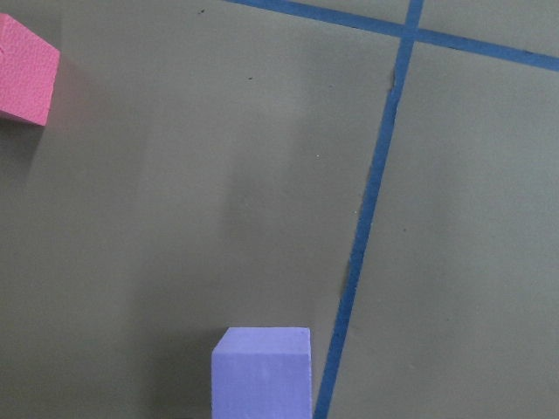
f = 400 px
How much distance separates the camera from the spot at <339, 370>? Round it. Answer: 30 cm
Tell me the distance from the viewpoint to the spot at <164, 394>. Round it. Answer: 30 cm
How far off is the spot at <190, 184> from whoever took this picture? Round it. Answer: 31 cm
